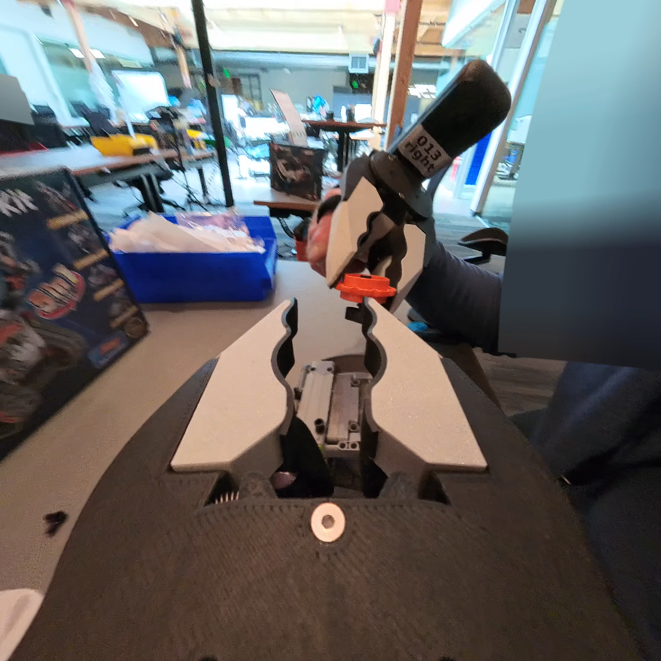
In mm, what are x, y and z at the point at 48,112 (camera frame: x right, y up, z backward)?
(-3266, 2517, -3206)

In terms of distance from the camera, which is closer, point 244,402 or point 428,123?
point 244,402

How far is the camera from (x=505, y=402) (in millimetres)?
1340

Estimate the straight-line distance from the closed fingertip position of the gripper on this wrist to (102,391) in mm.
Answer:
353

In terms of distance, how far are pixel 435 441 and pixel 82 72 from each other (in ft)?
24.914

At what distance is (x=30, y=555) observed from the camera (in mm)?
217

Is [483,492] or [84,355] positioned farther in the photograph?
[84,355]

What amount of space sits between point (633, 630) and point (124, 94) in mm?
7038

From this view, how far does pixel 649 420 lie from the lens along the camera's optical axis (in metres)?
0.219

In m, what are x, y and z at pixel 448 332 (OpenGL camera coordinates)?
(0.186, -0.003, -0.440)

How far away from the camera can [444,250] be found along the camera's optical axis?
384 millimetres

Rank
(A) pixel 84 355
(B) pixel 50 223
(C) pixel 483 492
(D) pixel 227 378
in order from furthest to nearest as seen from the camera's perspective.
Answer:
(A) pixel 84 355 → (B) pixel 50 223 → (D) pixel 227 378 → (C) pixel 483 492

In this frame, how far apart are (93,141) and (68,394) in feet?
8.815

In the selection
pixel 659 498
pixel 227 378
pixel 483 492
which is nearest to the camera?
pixel 483 492

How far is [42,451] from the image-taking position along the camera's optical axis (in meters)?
0.282

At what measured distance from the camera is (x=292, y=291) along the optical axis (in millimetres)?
562

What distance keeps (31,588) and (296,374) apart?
0.913 ft

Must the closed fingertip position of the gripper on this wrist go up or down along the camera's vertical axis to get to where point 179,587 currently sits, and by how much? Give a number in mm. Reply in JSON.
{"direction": "down", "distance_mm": 54}

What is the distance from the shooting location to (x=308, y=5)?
463.1 cm

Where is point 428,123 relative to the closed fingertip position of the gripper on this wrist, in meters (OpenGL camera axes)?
(0.075, 0.144, -0.062)

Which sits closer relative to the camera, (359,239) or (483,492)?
(483,492)

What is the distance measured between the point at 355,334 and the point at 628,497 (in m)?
0.333

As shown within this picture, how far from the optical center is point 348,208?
0.190 meters

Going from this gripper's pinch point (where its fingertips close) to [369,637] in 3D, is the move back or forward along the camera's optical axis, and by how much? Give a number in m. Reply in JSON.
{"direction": "back", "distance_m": 0.114}

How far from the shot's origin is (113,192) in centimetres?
386.5

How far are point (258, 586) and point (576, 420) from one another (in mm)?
346

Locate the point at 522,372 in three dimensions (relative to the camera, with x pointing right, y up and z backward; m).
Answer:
(1.048, -0.229, -1.517)
